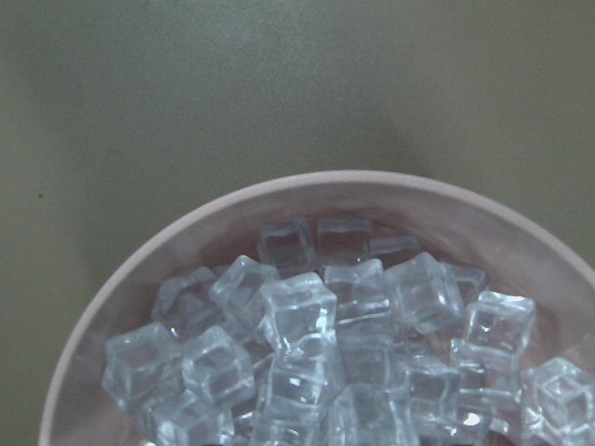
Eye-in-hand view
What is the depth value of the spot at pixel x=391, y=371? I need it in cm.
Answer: ~16.2 cm
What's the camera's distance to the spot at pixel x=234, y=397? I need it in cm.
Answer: ~16.0 cm
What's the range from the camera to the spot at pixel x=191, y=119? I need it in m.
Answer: ~0.231 m
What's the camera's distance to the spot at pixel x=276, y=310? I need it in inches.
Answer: ~6.0 in
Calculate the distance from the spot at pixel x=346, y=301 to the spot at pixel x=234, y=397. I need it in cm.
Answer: ~5.5 cm
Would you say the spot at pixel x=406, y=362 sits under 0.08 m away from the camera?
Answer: No
